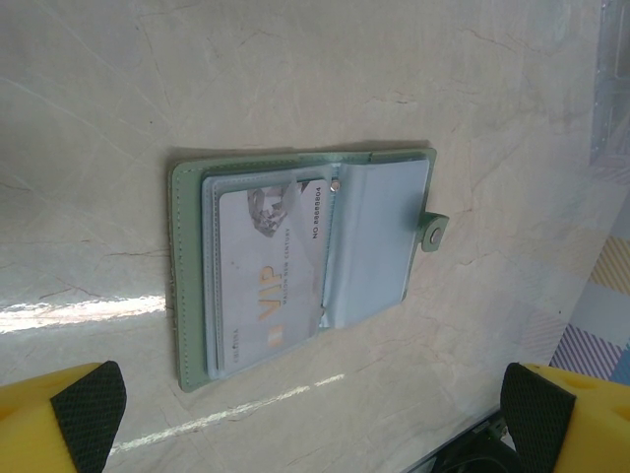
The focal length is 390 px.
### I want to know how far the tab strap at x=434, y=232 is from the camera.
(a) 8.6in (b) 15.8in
a

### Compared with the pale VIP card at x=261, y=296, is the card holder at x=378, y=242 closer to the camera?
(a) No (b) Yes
a

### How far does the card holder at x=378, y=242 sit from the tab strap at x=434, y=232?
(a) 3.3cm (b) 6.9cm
a

